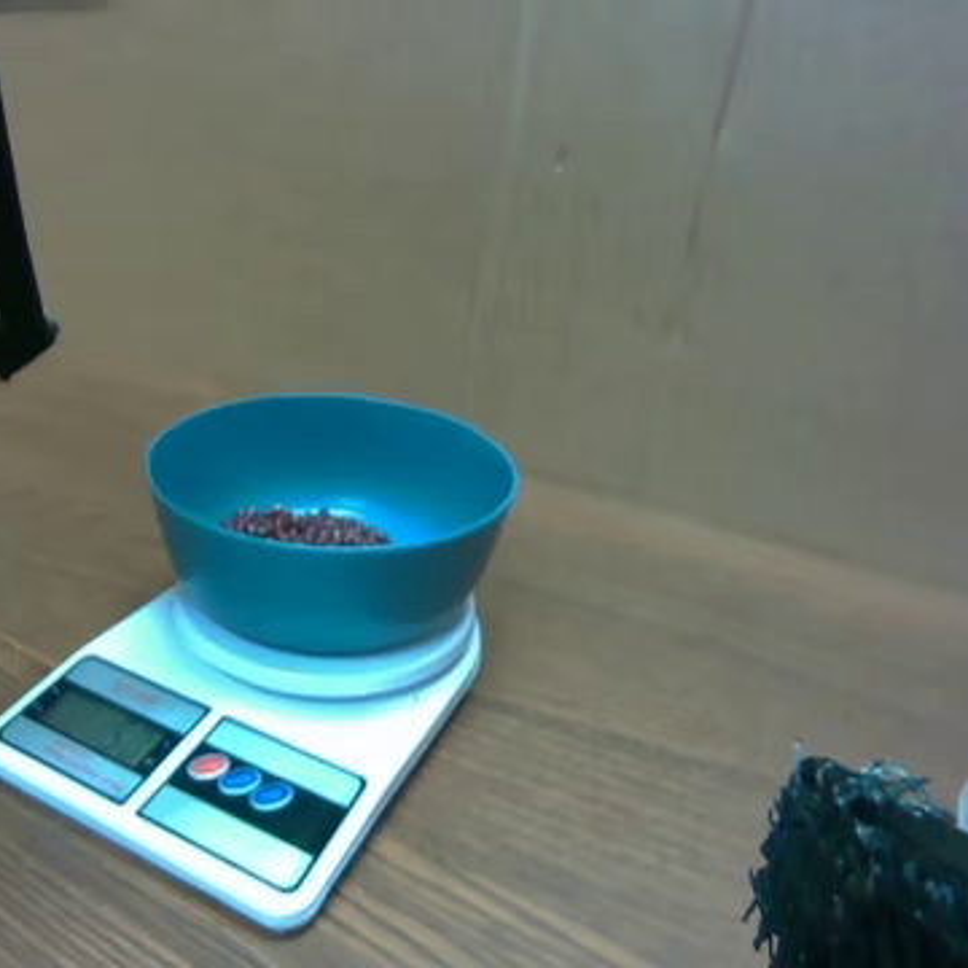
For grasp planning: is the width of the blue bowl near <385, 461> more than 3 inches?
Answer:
yep
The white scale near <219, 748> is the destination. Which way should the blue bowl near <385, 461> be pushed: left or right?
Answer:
left
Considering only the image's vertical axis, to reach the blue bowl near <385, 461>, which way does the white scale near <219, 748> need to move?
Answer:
up
